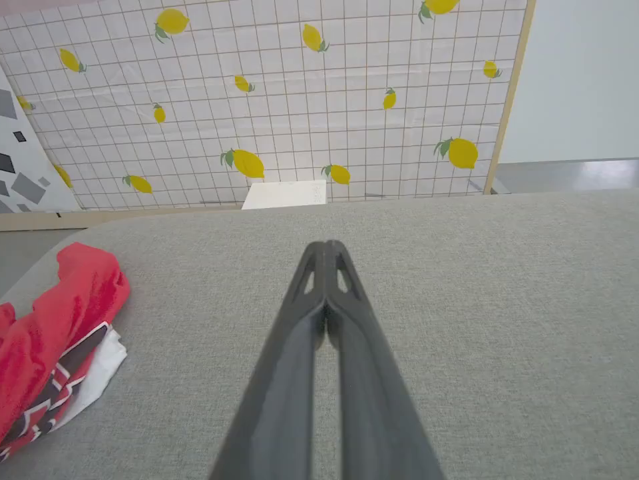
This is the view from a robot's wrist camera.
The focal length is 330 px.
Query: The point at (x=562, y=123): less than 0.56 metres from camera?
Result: No
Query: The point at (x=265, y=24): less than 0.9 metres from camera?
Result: Yes
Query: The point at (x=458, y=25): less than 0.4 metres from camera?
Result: No
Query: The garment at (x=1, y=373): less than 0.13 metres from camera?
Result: No
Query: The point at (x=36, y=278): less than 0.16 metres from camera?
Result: No
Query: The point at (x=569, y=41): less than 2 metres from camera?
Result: Yes
